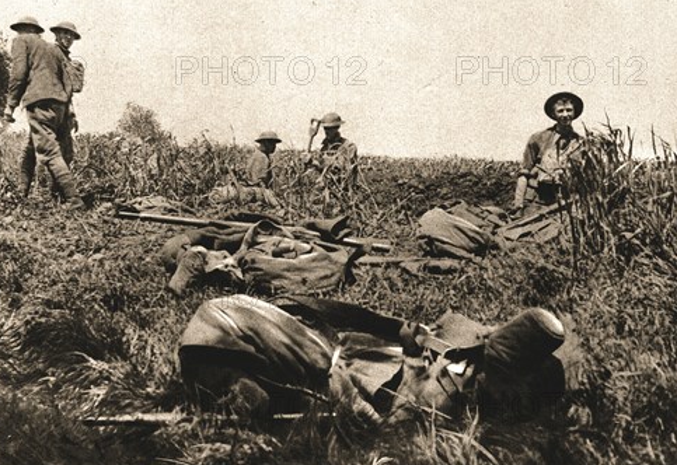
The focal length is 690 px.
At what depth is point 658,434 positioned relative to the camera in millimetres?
2586

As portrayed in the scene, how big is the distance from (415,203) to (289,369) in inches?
224

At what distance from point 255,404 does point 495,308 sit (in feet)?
5.79

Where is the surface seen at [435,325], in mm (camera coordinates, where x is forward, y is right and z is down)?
(3228, 450, 434)

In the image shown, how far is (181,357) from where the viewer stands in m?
2.67

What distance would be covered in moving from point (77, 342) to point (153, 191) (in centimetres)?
393

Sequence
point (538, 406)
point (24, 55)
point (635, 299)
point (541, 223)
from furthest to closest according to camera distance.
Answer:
1. point (24, 55)
2. point (541, 223)
3. point (635, 299)
4. point (538, 406)

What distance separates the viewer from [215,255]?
14.1 feet

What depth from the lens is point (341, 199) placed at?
6919mm

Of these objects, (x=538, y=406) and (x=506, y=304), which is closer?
(x=538, y=406)

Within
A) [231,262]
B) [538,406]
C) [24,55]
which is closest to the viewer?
[538,406]

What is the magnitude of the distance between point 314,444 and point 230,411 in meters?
0.37

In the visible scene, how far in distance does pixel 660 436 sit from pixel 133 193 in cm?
577

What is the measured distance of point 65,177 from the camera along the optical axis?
6.32 meters

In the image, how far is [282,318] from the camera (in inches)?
109

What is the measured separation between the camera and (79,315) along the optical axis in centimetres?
366

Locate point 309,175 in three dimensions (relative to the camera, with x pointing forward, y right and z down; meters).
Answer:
(7.35, -0.32, -0.61)

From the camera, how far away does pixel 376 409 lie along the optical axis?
9.07 ft

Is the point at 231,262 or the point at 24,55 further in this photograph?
the point at 24,55

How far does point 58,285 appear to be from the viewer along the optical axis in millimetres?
4073

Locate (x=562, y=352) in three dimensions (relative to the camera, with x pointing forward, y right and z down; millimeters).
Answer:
(2845, 913, 489)

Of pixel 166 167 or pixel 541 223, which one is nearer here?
pixel 541 223

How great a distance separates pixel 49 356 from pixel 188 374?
3.96ft
